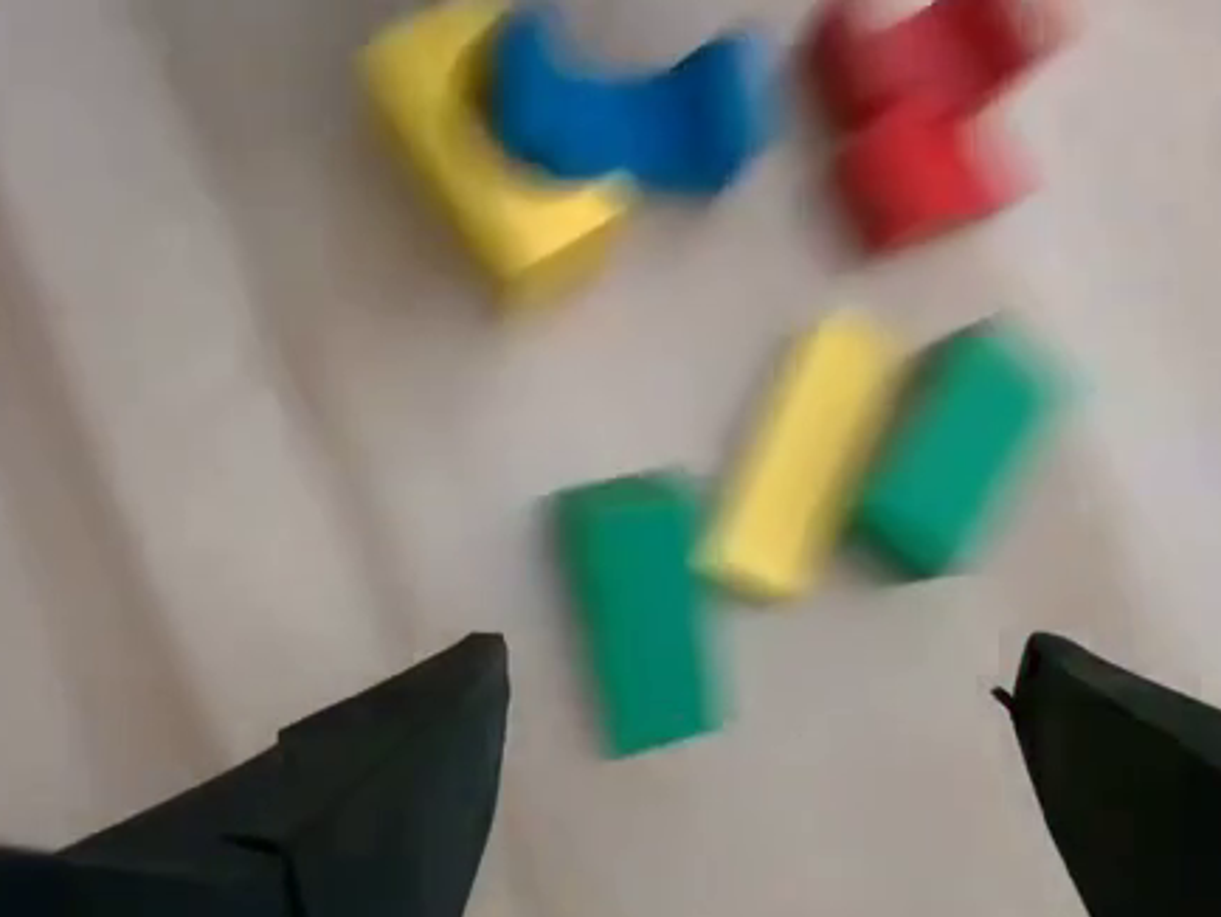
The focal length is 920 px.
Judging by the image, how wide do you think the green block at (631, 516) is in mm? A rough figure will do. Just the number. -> 27
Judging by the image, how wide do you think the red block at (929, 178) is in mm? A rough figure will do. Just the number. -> 35
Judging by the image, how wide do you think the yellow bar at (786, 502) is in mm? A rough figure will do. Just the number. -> 27
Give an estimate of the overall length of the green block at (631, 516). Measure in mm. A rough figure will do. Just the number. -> 61
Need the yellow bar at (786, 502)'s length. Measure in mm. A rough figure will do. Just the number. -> 75
